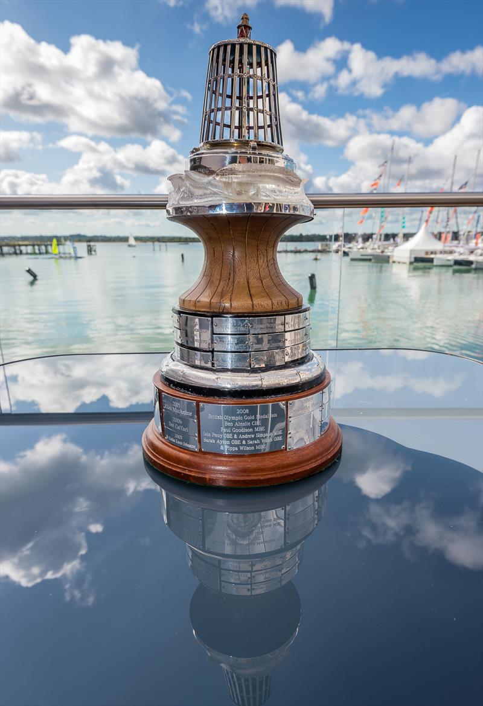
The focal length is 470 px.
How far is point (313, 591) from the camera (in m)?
0.426
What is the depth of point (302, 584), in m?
0.433
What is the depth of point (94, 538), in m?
0.486
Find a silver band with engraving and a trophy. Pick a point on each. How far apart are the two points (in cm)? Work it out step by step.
Silver band with engraving: pixel (243, 423), depth ≈ 57.6 cm
Trophy: pixel (241, 300), depth ≈ 60.4 cm
Gap in the image plane ≈ 15.3 cm
Depth gap = 60.4 - 57.6 = 2.8 cm
Distance = √(gap in the image plane² + depth gap²) = √(15.3² + 2.8²) = 15.6 cm
